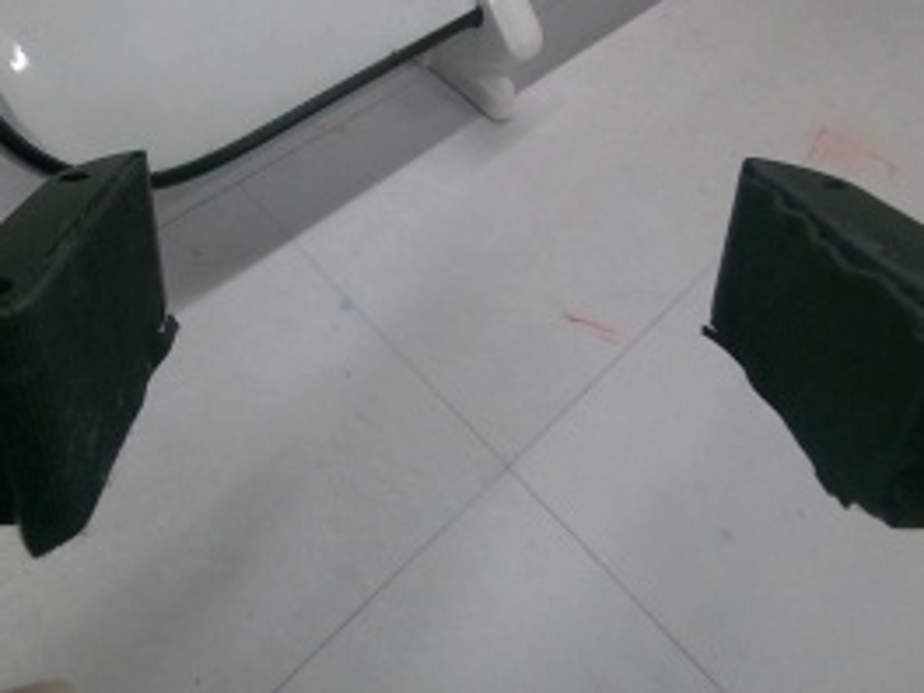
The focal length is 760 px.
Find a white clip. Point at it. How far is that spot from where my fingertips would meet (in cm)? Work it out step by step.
Where the fingertips would meet: pixel (429, 240), depth ≈ 10.8 cm
White clip: pixel (474, 57), depth ≈ 20.0 cm
Forward = object depth − fingertip depth = 20.0 − 10.8 = 9.2 cm
Right of the fingertips ≈ 1.6 cm
Down from the fingertips ≈ -5.2 cm
Distance = √(forward² + right² + down²) = √(9.2² + 1.6² + (-5.2)²) = 10.7 cm
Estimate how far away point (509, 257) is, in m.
0.187
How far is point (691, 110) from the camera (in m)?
0.227
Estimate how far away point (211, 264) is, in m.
0.173
